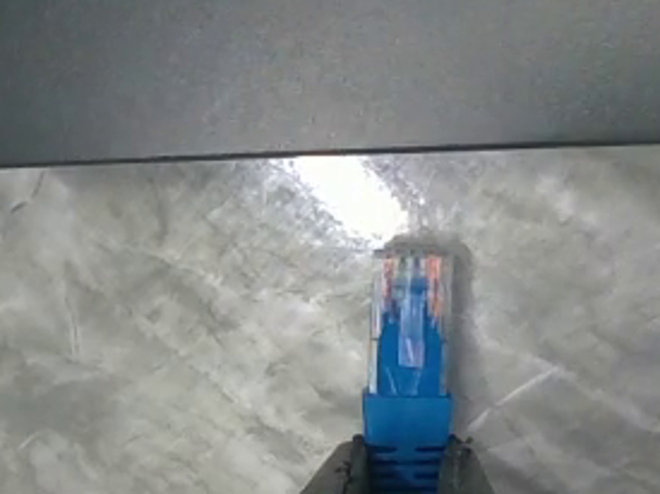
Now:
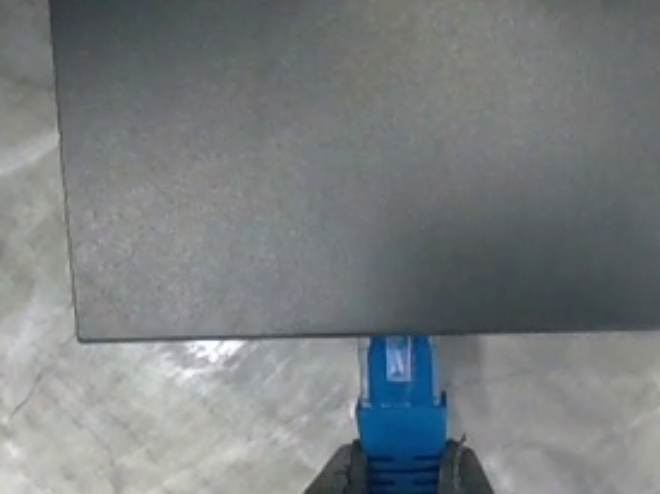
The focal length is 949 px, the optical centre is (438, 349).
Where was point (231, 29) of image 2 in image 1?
out of view
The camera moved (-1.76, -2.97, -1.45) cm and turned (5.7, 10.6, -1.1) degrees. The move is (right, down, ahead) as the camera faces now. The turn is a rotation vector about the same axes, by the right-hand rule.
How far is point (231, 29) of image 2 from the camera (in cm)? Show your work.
Match in image 1: out of view, so can't triangulate
Depth by eye: about 12.7 cm
